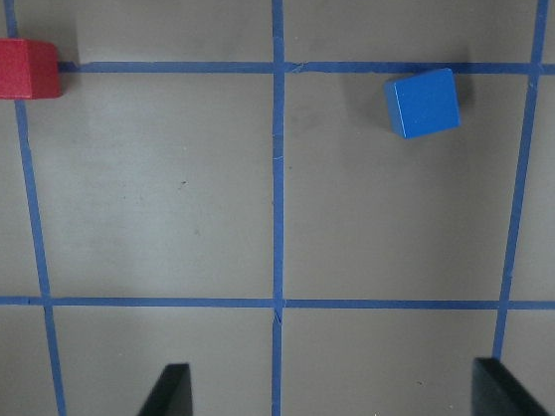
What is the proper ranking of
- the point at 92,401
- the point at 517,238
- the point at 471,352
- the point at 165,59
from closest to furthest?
the point at 165,59 < the point at 517,238 < the point at 471,352 < the point at 92,401

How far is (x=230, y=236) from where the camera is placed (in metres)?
0.47

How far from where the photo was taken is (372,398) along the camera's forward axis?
51.6 centimetres

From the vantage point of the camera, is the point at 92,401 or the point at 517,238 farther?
the point at 92,401

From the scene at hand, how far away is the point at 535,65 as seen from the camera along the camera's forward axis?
415 mm

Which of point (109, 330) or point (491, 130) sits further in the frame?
point (109, 330)

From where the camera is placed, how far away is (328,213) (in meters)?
0.46

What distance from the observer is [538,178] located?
1.453ft

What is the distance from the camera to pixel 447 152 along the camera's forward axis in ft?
1.45

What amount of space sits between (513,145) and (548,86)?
0.06m

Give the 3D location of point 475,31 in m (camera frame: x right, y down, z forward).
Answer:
(0.179, -0.160, 0.410)

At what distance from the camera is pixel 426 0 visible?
1.331ft

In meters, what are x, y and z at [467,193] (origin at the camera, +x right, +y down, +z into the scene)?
(0.188, -0.014, 0.450)

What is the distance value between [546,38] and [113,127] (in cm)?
41.0

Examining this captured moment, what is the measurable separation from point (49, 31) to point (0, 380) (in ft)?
1.26

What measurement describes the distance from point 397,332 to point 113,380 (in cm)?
31.8

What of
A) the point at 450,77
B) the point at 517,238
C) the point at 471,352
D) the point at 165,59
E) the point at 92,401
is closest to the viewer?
the point at 450,77

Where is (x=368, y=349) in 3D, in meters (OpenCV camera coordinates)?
(0.099, 0.154, 0.500)

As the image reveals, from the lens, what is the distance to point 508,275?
470mm

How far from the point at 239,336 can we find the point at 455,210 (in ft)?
0.86

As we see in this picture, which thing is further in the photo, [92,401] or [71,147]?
[92,401]

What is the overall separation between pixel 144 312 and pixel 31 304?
4.76 inches

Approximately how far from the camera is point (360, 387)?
513mm
